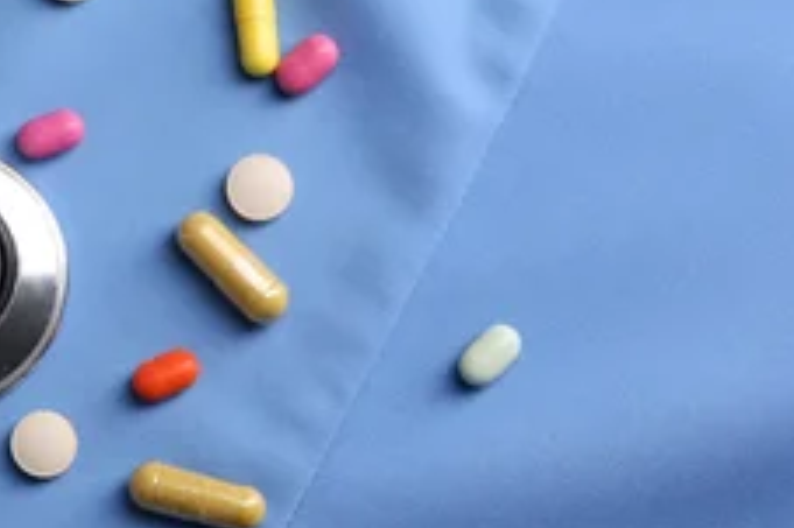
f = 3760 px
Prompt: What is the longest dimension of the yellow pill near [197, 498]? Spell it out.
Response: twenty-three millimetres

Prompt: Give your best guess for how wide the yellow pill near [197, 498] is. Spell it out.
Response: eight millimetres

